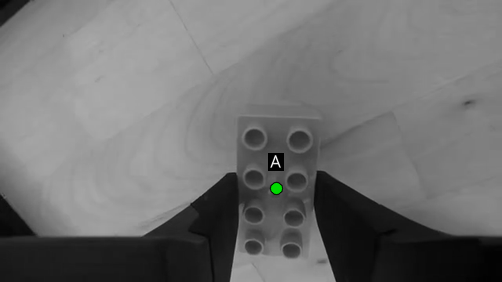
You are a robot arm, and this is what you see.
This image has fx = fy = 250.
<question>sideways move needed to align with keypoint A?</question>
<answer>0.1 centimeters left</answer>
